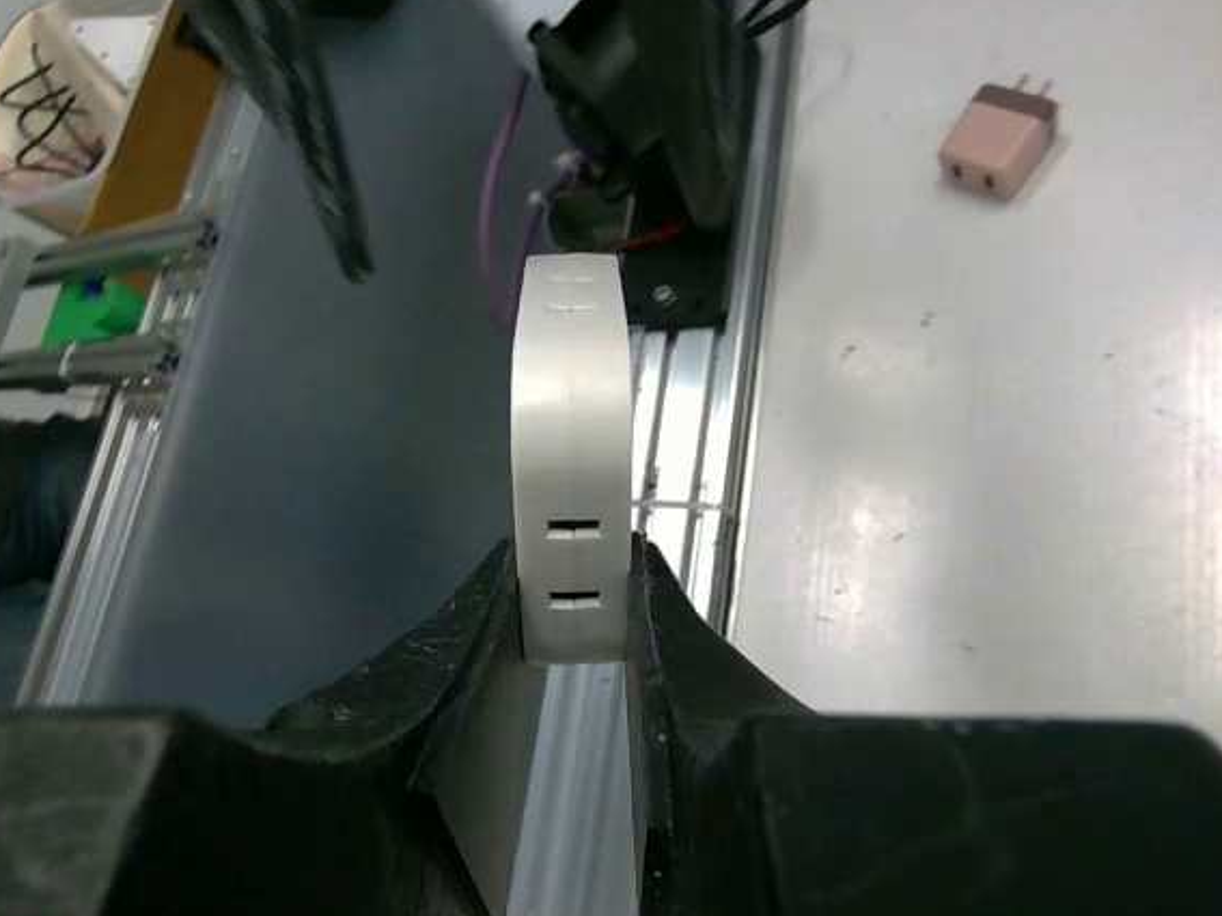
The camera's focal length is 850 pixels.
Along the viewing direction, how far away is the small pink adapter at (998, 139)? Answer in a sentence. It's 419 mm away.
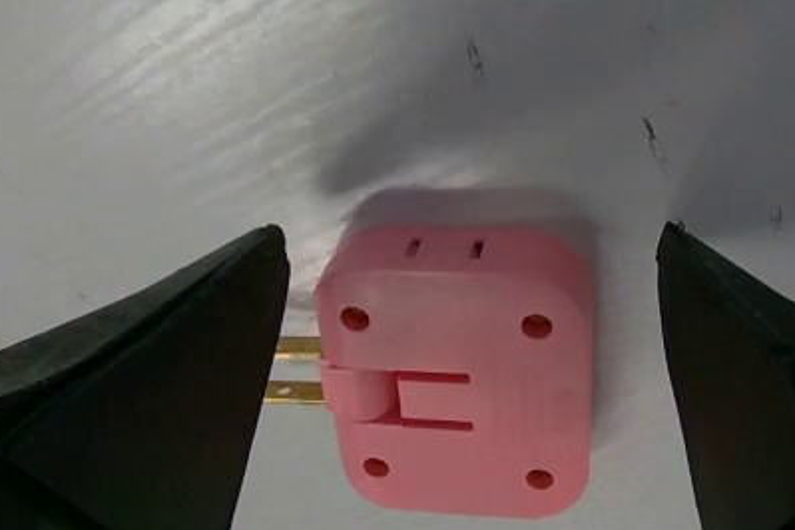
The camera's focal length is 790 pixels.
Along the viewing direction, how far away is the pink plug at (463, 367)? Answer in a sentence. It's 155 mm away.
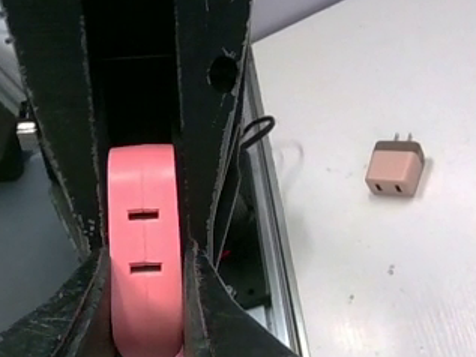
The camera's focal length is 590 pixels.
Along the viewing direction, how far away is the small brown adapter at (397, 168)? Answer in a sentence. It's 526 mm away.
